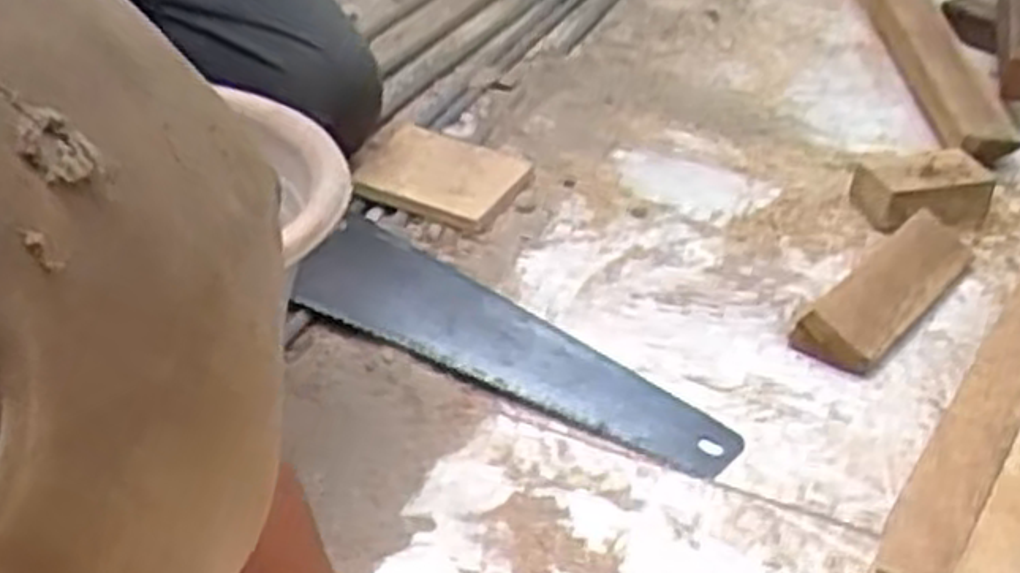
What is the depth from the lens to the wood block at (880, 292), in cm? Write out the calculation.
Edges: (948, 226), (822, 362)
Actual size across the view ≈ 13.2 cm
Apparent size = √((948 - 822)² + (362 - 226)²) = 185 px
Focal length ≈ 1150 px
Depth = focal length × actual size / apparent size = 1150 × 13.2 / 185 = 82.1 cm
